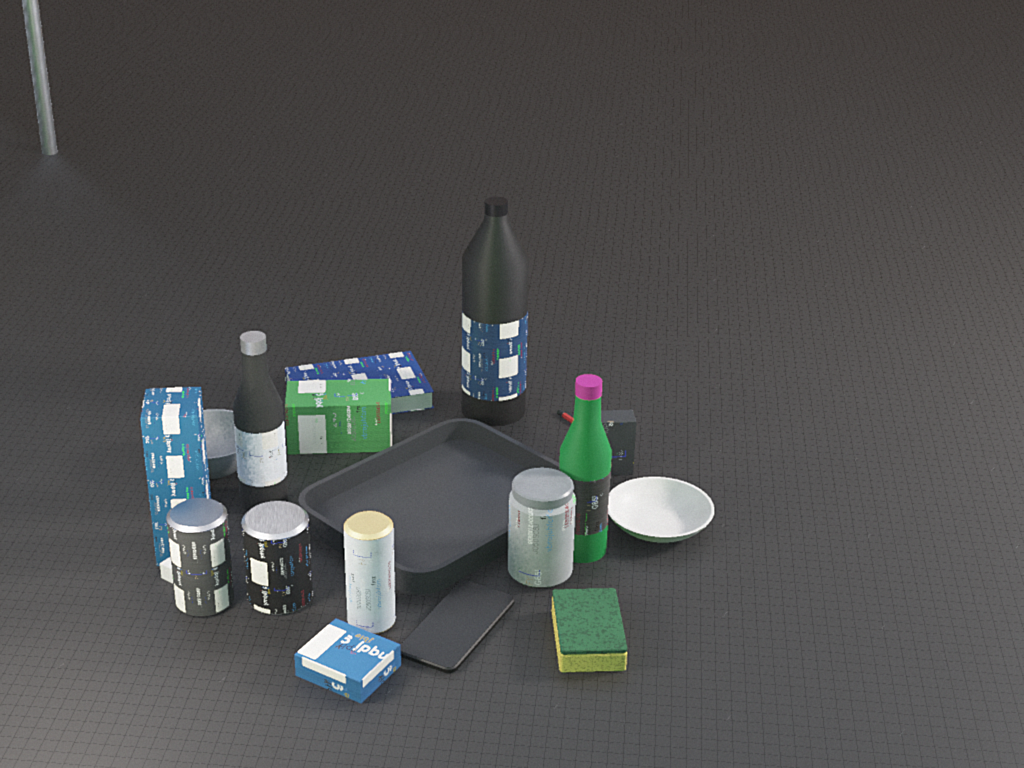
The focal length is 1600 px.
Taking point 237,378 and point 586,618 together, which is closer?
point 586,618

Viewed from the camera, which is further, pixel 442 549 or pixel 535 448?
pixel 535 448

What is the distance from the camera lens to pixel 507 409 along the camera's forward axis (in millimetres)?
2165

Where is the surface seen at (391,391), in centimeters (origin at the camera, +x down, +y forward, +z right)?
(1.0, 219.9, -16.6)

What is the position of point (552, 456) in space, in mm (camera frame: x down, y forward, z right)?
(96, 2107, 53)

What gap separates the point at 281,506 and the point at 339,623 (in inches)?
5.98

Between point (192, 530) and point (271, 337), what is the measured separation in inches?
27.31

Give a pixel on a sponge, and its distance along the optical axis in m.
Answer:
[588,630], 1.736 m

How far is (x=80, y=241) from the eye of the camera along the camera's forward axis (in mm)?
2680

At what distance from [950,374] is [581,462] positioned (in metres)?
0.75

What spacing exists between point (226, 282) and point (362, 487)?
0.66 meters

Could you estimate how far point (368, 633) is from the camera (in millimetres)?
1726

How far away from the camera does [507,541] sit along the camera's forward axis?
1.91 m

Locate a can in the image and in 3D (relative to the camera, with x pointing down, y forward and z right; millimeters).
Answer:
(277, 557), at (191, 1757, -258)

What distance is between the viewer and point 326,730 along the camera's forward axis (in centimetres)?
163.4

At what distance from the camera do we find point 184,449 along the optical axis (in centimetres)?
180.4

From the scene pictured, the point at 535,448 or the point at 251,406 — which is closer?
the point at 251,406

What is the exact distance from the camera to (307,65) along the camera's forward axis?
3519mm

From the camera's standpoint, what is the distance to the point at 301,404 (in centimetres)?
207.0
